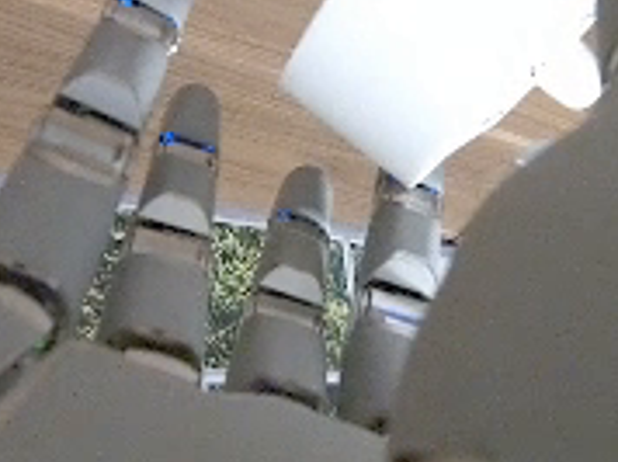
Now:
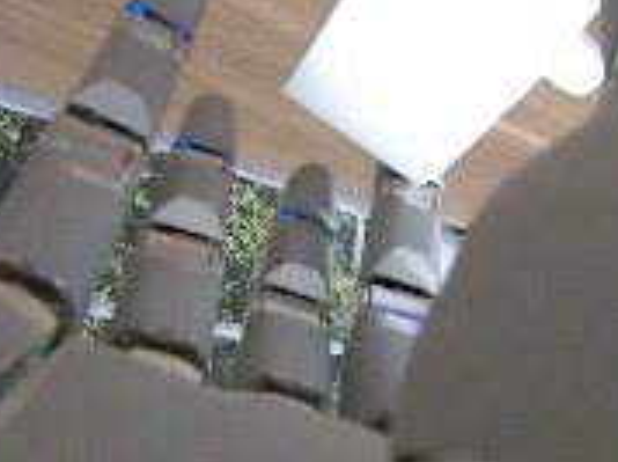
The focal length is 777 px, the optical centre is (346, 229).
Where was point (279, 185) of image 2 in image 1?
[261, 221]
